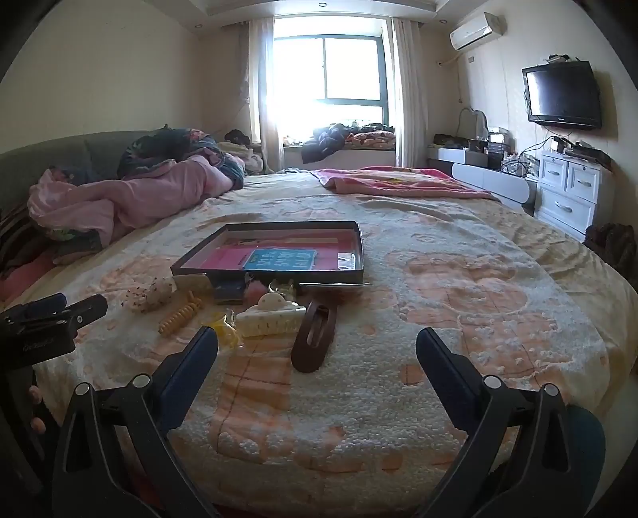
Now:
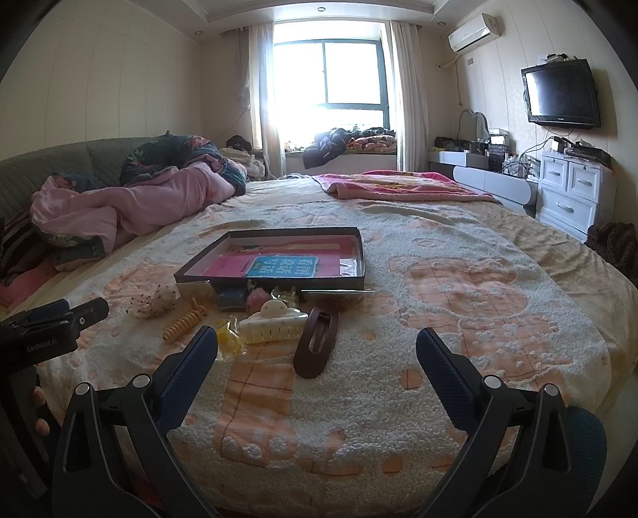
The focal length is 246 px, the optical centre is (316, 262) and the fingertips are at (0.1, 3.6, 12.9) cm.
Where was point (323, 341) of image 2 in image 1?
[321, 335]
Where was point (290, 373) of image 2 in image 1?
[288, 367]
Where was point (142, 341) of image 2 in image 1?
[138, 334]
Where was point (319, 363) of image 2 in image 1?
[317, 358]
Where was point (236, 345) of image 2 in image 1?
[232, 338]
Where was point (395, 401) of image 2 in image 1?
[395, 397]
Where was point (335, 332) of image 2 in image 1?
[334, 325]
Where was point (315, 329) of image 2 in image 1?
[313, 323]
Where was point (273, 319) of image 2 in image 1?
[270, 312]
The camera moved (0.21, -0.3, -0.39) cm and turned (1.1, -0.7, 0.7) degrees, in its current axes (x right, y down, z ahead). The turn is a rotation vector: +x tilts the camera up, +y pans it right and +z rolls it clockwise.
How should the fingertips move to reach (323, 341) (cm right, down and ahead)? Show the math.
Match in image 1: (321, 335)
Lens distortion: small
Without the rotation = (321, 335) rotated by (-1.1, 0.7, -0.7) degrees = (325, 340)
Parallax in x = 325 - 323 = 2 px, too small to triangulate
Depth ≈ 24.1 cm
Right of the camera ≈ 0.7 cm
Down from the camera ≈ 8.1 cm
From the fingertips = (right, down, depth) - fingertips = (0.7, 8.1, 24.1) - (0.1, 3.6, 12.9) = (0.6, 4.5, 11.2) cm
Between the fingers? no
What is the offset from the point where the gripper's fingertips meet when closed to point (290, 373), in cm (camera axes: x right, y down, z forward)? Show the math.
Match in image 1: (288, 367)
Lens distortion: small
Without the rotation = (288, 367) rotated by (-1.1, 0.7, -0.7) degrees = (292, 373)
Parallax in x = 292 - 290 = 2 px, too small to triangulate
Depth ≈ 21.4 cm
Right of the camera ≈ -2.4 cm
Down from the camera ≈ 10.6 cm
From the fingertips = (right, down, depth) - fingertips = (-2.4, 10.6, 21.4) - (0.1, 3.6, 12.9) = (-2.5, 7.0, 8.5) cm
Between the fingers? no
